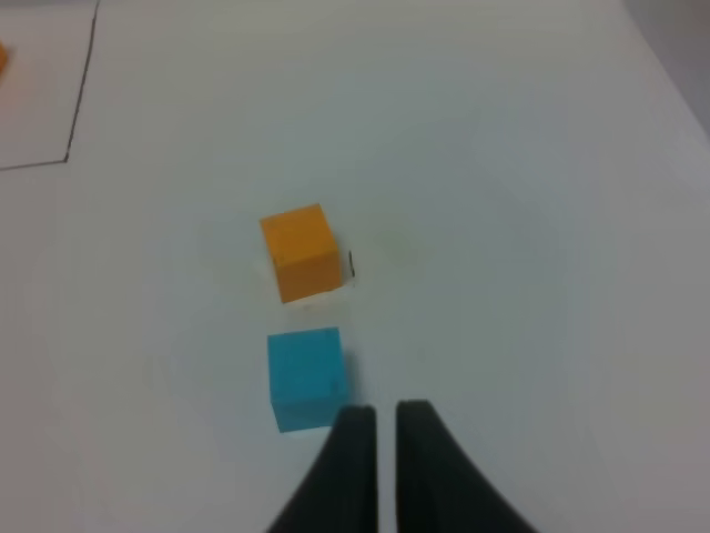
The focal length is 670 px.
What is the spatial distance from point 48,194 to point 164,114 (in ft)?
0.36

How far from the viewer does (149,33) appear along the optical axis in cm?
60.8

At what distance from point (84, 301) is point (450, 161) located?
0.27m

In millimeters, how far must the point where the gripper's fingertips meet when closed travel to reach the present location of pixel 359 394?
268

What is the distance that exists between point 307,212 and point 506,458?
0.18 metres

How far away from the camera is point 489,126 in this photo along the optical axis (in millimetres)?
524

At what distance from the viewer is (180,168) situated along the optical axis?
0.50 metres

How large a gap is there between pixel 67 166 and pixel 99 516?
0.884ft

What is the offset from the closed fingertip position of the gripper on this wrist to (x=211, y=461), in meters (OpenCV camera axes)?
(-0.080, 0.073, 0.242)

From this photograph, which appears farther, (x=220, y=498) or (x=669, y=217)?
(x=669, y=217)

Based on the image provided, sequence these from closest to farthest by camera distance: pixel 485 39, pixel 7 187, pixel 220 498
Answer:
pixel 220 498
pixel 7 187
pixel 485 39

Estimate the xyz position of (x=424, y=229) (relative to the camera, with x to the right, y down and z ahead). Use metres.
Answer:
(0.046, -0.026, 0.461)

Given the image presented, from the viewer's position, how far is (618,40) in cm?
58.8

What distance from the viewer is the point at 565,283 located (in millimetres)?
430

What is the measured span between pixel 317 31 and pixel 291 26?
2.6 cm

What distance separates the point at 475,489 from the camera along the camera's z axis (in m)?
0.09

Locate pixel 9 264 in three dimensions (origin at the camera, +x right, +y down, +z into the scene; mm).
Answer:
(-228, -2, 447)

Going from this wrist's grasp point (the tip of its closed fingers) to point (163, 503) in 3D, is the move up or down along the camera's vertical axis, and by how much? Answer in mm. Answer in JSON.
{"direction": "down", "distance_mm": 91}

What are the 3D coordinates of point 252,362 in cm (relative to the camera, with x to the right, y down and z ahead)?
(-6.2, 5.6, 39.9)

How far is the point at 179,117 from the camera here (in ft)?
1.76

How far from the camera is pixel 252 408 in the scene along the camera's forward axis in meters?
0.38

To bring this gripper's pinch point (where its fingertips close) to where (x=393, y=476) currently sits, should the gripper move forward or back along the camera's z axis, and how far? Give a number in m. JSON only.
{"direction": "forward", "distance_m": 0.237}

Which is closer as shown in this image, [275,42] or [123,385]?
[123,385]

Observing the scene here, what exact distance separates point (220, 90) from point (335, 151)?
121mm

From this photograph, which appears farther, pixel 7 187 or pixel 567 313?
pixel 7 187

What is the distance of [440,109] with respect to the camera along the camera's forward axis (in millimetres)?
538

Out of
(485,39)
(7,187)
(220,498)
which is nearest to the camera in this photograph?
(220,498)
